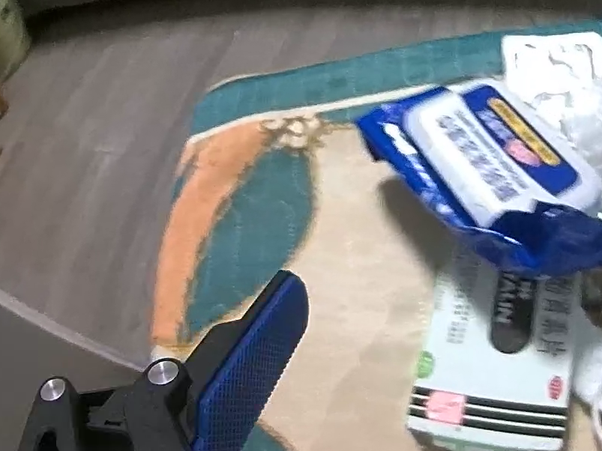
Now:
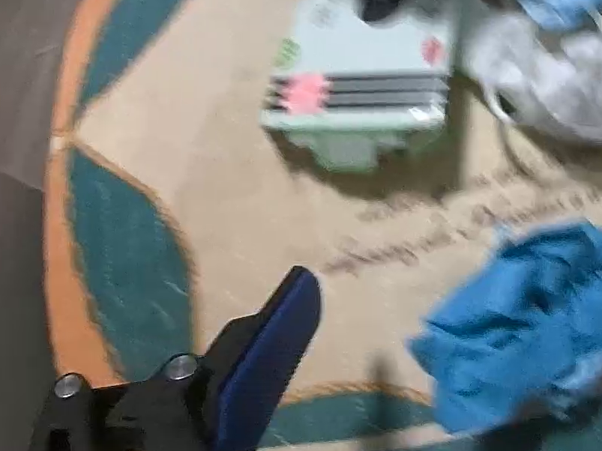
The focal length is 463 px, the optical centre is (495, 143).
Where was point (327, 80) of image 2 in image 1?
[465, 400]
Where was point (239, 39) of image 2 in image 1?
[363, 316]
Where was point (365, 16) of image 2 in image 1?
[495, 341]
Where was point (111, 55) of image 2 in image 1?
[220, 282]
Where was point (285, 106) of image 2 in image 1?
[427, 414]
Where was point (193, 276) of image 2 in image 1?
out of view
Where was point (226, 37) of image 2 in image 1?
[349, 310]
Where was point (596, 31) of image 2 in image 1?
out of view
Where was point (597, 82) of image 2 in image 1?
out of view
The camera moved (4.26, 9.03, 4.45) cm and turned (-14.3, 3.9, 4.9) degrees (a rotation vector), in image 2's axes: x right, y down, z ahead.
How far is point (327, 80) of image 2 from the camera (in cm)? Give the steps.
Match in image 1: (465, 400)
Lens distortion: too large to triangulate
Depth by eye ≈ 16.0 cm
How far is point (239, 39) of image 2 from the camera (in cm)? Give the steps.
Match in image 1: (363, 316)
Lens distortion: too large to triangulate
Depth by eye ≈ 19.4 cm
